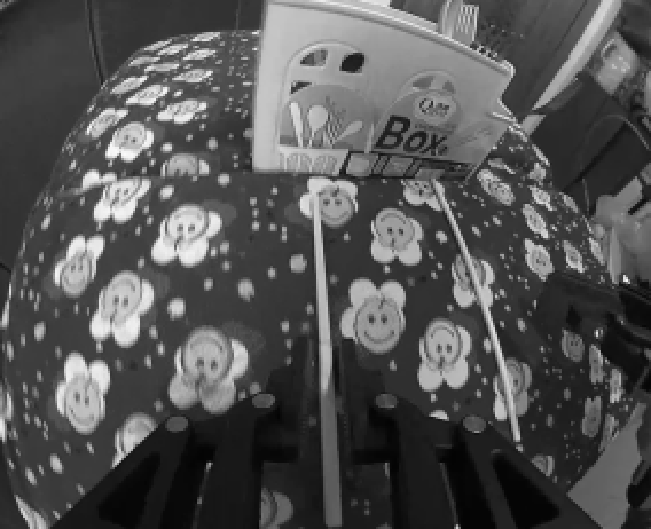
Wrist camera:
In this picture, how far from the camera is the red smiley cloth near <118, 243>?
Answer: From the viewpoint of this photo, the red smiley cloth near <118, 243> is 5.2 inches away.
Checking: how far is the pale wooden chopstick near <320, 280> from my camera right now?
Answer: Looking through the camera, the pale wooden chopstick near <320, 280> is about 5.7 inches away.
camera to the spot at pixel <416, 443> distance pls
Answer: The z-distance from the camera to the spot at pixel <416, 443> is 2.4 inches.
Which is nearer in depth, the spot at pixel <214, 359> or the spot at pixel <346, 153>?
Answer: The spot at pixel <214, 359> and the spot at pixel <346, 153> differ in depth, and the closer of them is the spot at pixel <214, 359>.
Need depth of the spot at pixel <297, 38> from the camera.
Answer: The spot at pixel <297, 38> lies at roughly 4.0 inches from the camera.
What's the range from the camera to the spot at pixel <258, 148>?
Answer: The z-distance from the camera to the spot at pixel <258, 148> is 6.5 inches.
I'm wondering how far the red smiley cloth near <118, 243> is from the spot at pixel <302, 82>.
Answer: The real-world distance between the spot at pixel <302, 82> and the red smiley cloth near <118, 243> is approximately 5.2 inches.
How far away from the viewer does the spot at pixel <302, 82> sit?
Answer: Seen from the camera, the spot at pixel <302, 82> lies at a depth of 4.8 inches.
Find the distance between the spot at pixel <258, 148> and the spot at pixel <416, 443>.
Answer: The Euclidean distance from the spot at pixel <258, 148> to the spot at pixel <416, 443> measures 6.8 inches.
